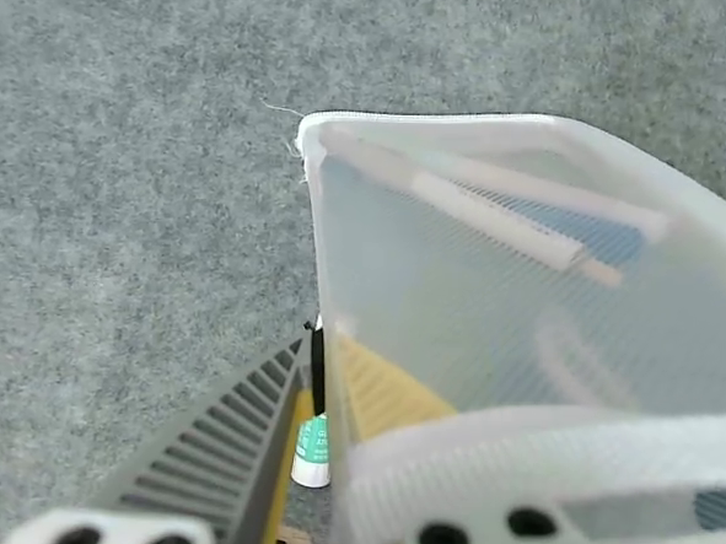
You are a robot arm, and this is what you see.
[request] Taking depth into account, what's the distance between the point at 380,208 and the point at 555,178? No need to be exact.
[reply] ~63 millimeters
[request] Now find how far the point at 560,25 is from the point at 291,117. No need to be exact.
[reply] ~122 millimeters
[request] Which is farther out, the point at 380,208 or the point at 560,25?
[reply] the point at 560,25
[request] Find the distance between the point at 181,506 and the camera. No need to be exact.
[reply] ~62 millimeters
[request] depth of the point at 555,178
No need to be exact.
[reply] ~197 millimeters
